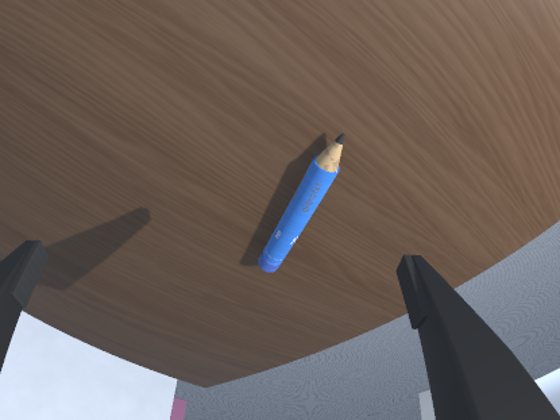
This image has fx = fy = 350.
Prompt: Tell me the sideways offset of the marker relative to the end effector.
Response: 34 millimeters to the right

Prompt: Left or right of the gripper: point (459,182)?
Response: right

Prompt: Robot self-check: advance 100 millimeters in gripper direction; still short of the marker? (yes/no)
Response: no

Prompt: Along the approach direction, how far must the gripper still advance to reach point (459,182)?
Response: ~79 millimeters

